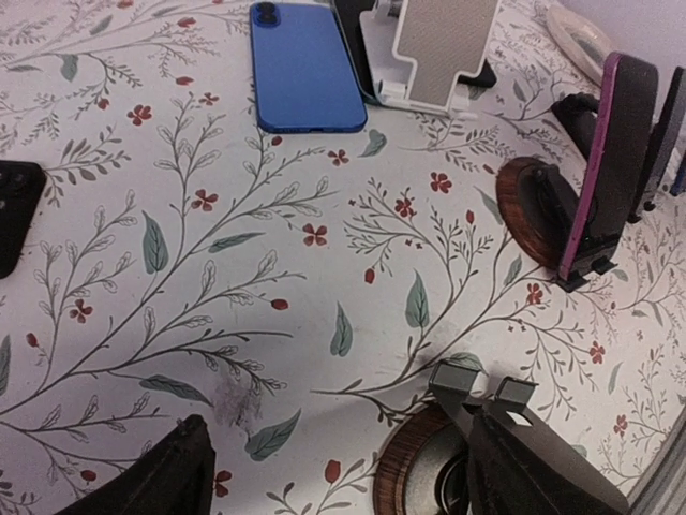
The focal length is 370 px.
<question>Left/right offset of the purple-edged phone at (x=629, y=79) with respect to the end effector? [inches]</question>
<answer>6.1in to the right.</answer>
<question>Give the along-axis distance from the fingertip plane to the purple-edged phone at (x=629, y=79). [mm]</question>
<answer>103mm.</answer>
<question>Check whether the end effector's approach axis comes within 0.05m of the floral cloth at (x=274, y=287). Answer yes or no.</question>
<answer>Yes.</answer>
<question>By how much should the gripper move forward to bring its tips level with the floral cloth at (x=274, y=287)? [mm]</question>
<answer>90mm.</answer>
